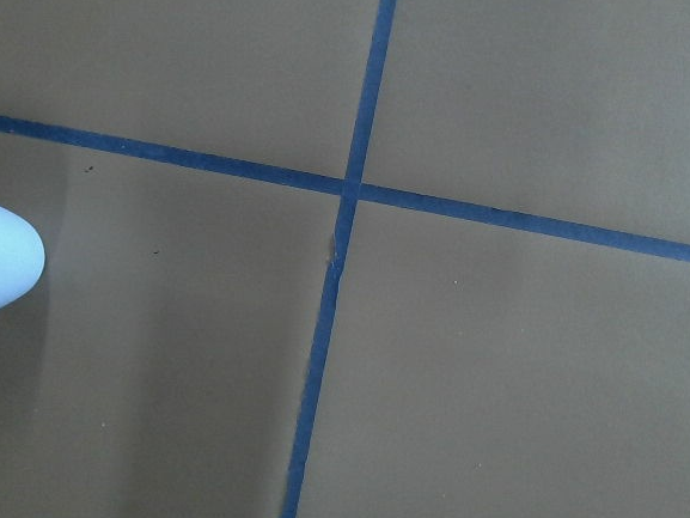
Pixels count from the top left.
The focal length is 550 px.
How far off is point (x=678, y=113) from whoever took this picture?

32.4cm

Can you tell how far point (x=353, y=445) is from the camera?

34.1cm

Estimate depth: point (x=480, y=40).

32.8cm

How far is point (x=678, y=113) located from point (x=663, y=166)?

3.3cm

Is point (x=154, y=241) nearer than 49cm to the camera or not?

Yep

If I drew a straight line from point (x=573, y=487) to point (x=154, y=241), how long would it be?

29.7cm

